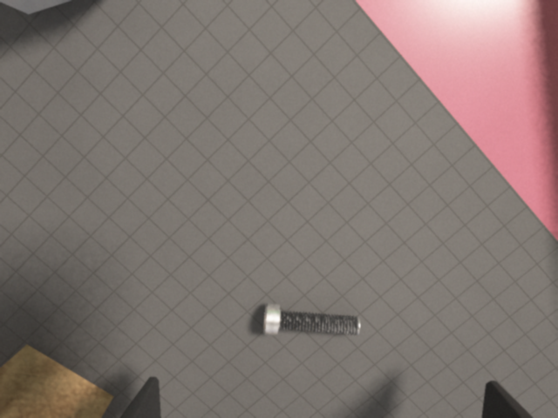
The bolt @ (x=308, y=321) lies at roughly 0.119 metres from the camera.
The z-distance from the camera to the surface at (x=133, y=45) is 0.109 metres.
The picture puts the surface at (x=5, y=142) at a depth of 0.114 metres.
The depth of the surface at (x=500, y=66) is 0.111 metres.
From the surface at (x=524, y=306) to the bolt @ (x=308, y=321) it is 0.069 metres.
The depth at the surface at (x=524, y=306) is 0.126 metres.
